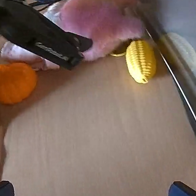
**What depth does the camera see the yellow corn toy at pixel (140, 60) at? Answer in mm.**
Around 256 millimetres

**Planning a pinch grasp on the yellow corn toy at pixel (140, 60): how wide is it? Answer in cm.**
Around 3 centimetres

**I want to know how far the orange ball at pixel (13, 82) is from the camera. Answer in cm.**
Around 29 centimetres

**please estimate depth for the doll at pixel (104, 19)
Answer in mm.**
Around 265 millimetres

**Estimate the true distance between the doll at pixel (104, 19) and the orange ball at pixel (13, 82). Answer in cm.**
Around 13 centimetres

